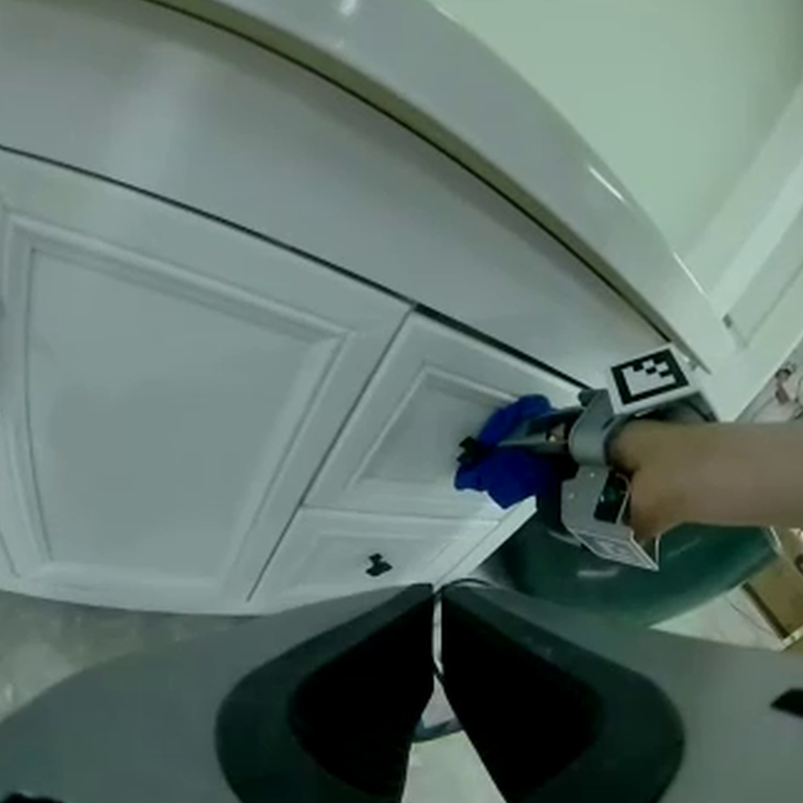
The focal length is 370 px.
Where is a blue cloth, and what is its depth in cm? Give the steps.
Pixel: (512, 475)
Endpoints: (498, 409), (512, 505)
Apparent span = √((512 − 498)² + (505 − 409)²) = 97 px
Real span ≈ 9.0 cm
Distance from the camera = focal length × real span / apparent span = 370 × 9.0 / 97 = 34.3 cm
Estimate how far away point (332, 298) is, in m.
0.221
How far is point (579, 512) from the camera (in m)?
0.250
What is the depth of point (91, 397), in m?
0.199
